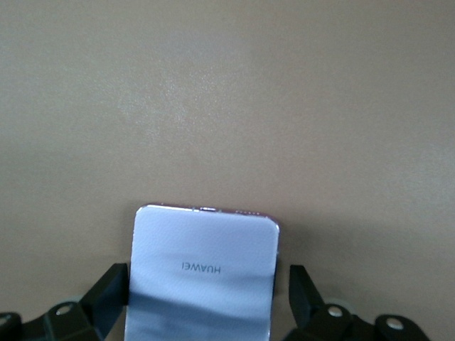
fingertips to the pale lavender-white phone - 24 mm
